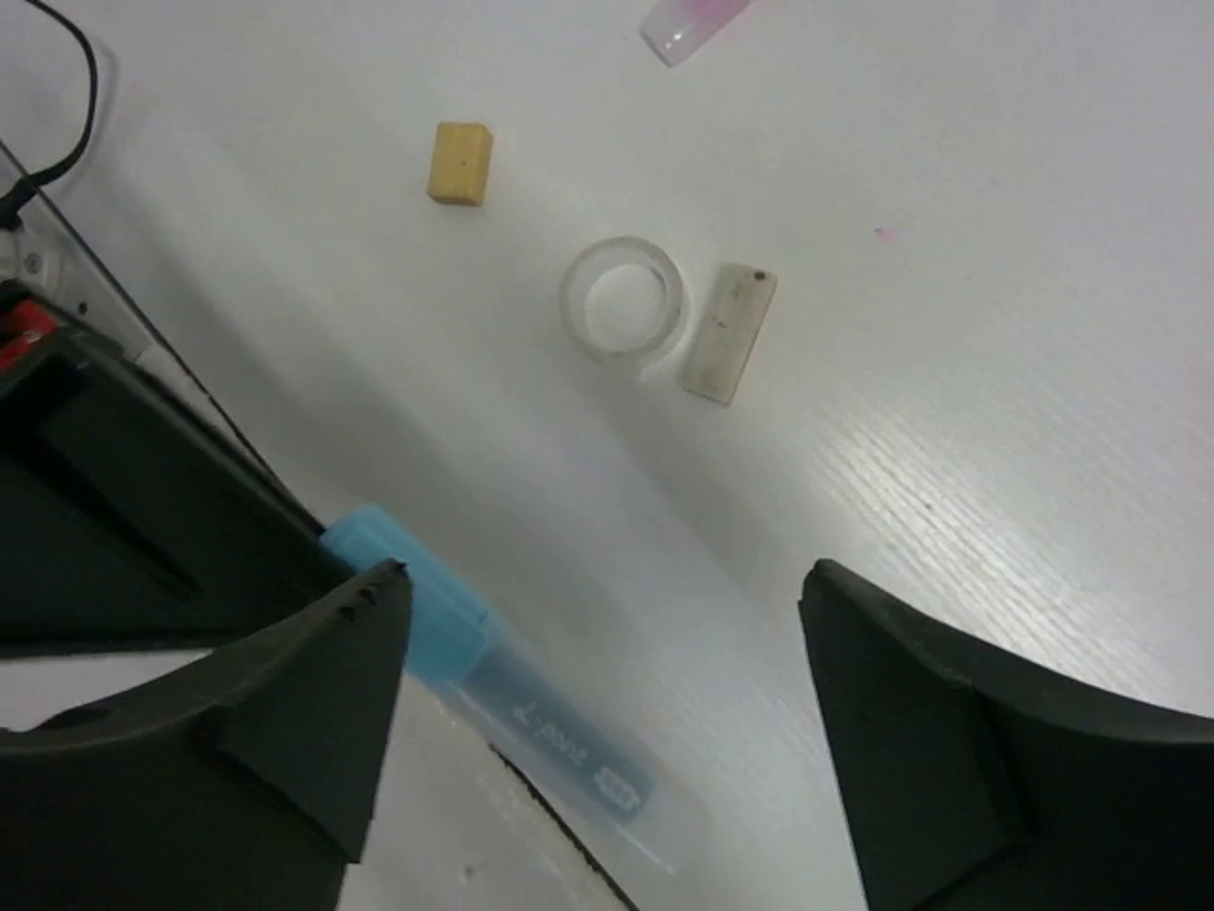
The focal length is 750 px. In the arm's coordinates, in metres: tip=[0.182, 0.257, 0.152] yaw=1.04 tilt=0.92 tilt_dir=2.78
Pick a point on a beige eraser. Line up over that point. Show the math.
Beige eraser: at (461, 143)
Going straight down, the gripper lands at: (695, 542)
Offset right in the picture ≈ -0.094 m
Offset up in the picture ≈ 0.170 m
Picture right, in the arm's axes = (cos(yaw), sin(yaw)) = (cos(1.04), sin(1.04)) = (0.506, 0.862)
Picture up, in the arm's axes = (-sin(yaw), cos(yaw)) = (-0.862, 0.506)
Move = offset right · picture right + offset up · picture up = -0.094 · (0.506, 0.862) + 0.170 · (-0.862, 0.506) = (-0.194, 0.005) m
Target = tip + move = (0.182, 0.257) + (-0.194, 0.005) = (-0.012, 0.262) m
Distance to move = √((-0.194)² + 0.005²) = 0.194 m
Lined up to begin with (within 0.02 m)? 0.194 ≥ 0.02, so no
